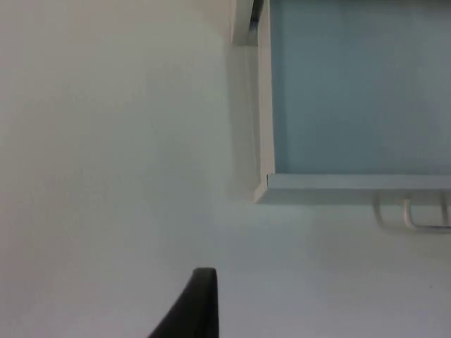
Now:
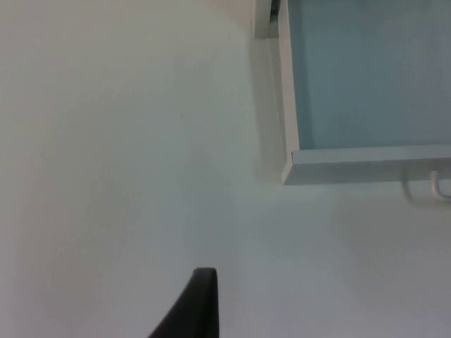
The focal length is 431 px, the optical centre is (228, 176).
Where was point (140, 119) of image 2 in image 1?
[106, 124]
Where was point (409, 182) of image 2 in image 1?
[381, 207]
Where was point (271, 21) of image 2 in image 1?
[251, 28]
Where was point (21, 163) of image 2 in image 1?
out of view
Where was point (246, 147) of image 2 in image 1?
[219, 161]
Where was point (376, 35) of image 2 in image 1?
[357, 52]
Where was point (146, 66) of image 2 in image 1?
[115, 66]
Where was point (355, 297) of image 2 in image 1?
[322, 324]
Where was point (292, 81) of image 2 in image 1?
[269, 94]
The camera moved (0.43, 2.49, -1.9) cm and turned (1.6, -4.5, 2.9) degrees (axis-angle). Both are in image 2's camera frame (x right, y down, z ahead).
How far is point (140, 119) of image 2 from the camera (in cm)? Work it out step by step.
In image 1: (106, 124)
Lens distortion: small
Without the rotation = (106, 124) rotated by (-1.6, 4.5, -2.9) degrees = (140, 142)
Parallax in y = 142 - 119 = 23 px
Pixels from centre = 142 - 176 = -34 px
Depth = (focal length * move down - pixels from centre * move ahead) / parallax = (431 * 2.49 - (-34) * (-1.9)) / 23 = (1073.19 - 64.6) / 23 = 1008.59 / 23 = 43.9 cm
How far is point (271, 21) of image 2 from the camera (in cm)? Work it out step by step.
In image 1: (251, 28)
Lens distortion: small
Without the rotation = (251, 28) rotated by (-1.6, 4.5, -2.9) degrees = (278, 39)
Parallax in y = 39 - 21 = 18 px
Pixels from centre = 39 - 176 = -137 px
Depth = (focal length * move down - pixels from centre * move ahead) / parallax = (431 * 2.49 - (-137) * (-1.9)) / 18 = (1073.19 - 260.3) / 18 = 812.89 / 18 = 45.2 cm
